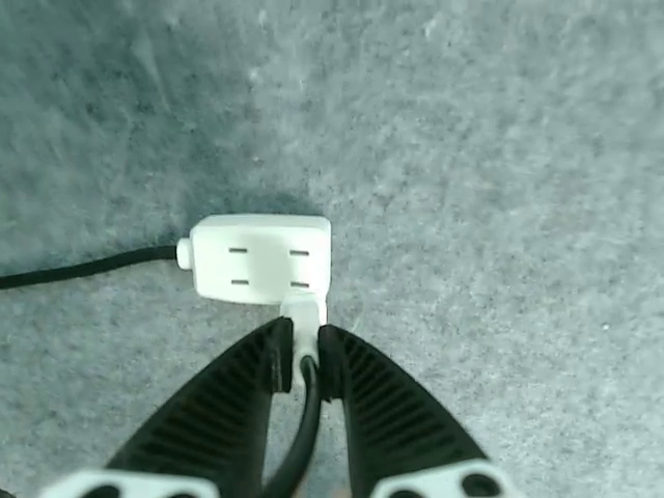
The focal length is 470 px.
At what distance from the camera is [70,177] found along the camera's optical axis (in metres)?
0.176

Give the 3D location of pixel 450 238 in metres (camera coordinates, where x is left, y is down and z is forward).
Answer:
(-0.042, -0.004, 0.182)

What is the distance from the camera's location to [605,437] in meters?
0.208

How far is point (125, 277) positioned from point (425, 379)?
131mm

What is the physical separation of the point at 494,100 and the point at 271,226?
91mm

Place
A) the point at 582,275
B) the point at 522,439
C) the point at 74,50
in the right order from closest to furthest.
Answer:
the point at 74,50
the point at 582,275
the point at 522,439

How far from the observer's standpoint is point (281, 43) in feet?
0.530

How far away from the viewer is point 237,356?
11.0cm

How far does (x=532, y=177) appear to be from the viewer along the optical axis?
17.5 cm

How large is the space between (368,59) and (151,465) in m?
0.138

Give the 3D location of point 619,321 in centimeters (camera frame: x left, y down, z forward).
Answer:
(-11.3, 2.9, 19.3)

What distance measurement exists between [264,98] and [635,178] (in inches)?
5.52

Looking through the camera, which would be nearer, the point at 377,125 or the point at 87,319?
the point at 377,125

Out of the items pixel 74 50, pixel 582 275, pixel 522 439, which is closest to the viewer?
pixel 74 50

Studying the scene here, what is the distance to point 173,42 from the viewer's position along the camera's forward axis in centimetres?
16.1

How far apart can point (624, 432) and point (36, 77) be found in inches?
10.84

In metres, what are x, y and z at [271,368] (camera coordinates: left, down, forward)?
(0.017, 0.029, 0.112)

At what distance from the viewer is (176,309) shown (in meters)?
0.192

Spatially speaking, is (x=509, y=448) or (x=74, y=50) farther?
(x=509, y=448)

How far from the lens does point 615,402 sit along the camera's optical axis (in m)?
0.203

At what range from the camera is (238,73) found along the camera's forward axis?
16.4 centimetres

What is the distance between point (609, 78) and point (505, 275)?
7.9 cm

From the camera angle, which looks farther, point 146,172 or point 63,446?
point 63,446
